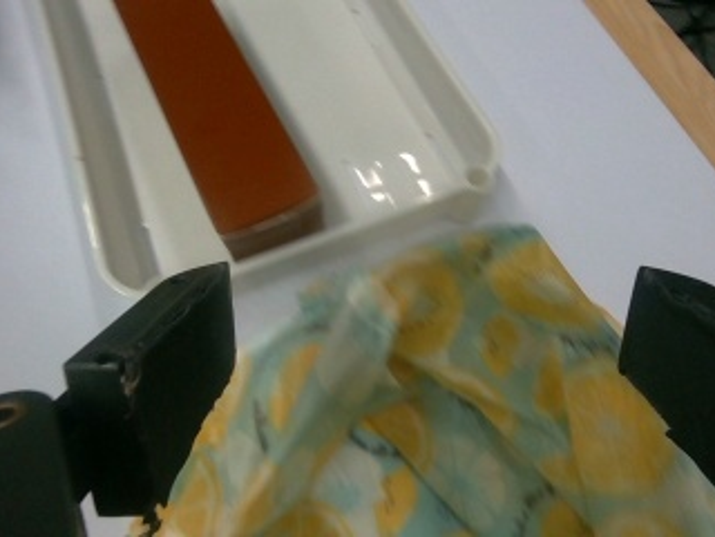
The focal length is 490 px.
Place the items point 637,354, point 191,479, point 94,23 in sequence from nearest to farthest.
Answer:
point 637,354 < point 191,479 < point 94,23

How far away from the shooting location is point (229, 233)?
0.680 feet

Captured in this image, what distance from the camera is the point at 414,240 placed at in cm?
26.7

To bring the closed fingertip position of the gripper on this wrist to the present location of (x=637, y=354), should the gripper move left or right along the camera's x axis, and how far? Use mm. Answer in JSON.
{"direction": "right", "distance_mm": 38}

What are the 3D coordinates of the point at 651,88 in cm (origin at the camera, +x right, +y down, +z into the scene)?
(22.2, -13.6, 35.4)

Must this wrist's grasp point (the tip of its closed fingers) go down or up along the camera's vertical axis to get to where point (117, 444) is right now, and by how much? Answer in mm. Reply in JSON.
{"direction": "down", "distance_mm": 17}

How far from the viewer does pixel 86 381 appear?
2.47 inches

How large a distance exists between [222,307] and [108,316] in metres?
0.191

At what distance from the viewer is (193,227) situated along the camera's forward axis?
27.0cm

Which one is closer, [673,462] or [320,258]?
[673,462]

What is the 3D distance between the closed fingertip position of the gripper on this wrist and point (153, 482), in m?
0.065

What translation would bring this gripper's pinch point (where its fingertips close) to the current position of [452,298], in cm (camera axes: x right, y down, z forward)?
(3.0, 0.7, 11.1)

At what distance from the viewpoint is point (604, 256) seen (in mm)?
277

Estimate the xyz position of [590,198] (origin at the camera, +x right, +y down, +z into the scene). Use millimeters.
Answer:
(144, -43, 292)

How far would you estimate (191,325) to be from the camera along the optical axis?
79 millimetres

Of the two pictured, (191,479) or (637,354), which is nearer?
(637,354)

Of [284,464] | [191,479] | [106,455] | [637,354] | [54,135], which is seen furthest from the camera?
[54,135]

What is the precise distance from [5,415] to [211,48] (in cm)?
22.6

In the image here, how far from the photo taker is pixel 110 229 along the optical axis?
0.797 feet

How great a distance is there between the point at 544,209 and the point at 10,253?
29.8cm

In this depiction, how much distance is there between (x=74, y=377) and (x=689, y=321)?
89mm

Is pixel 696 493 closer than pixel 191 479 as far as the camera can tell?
Yes

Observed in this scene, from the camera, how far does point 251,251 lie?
0.221 meters

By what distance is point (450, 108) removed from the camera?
28.3 cm

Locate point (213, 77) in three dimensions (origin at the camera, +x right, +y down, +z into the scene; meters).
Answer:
(-0.070, -0.093, 0.239)

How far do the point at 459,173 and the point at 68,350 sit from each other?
0.229m

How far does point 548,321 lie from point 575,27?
0.843ft
